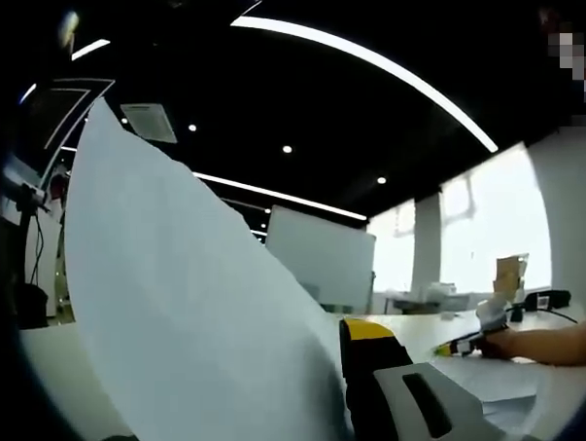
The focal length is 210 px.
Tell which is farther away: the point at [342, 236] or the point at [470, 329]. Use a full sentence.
Of the point at [342, 236] and the point at [470, 329], the more distant from the viewpoint is the point at [342, 236].
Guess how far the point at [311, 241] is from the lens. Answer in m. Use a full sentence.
The distance from the camera to the point at [311, 241] is 1.42 m.
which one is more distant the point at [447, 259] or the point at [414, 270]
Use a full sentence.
Between the point at [447, 259] and the point at [414, 270], the one lying at greater depth is the point at [414, 270].
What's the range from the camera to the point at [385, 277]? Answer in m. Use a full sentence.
From the viewpoint of this photo, the point at [385, 277] is 3.62 m away.
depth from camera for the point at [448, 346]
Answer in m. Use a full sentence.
From the lens, the point at [448, 346] is about 0.29 m away.
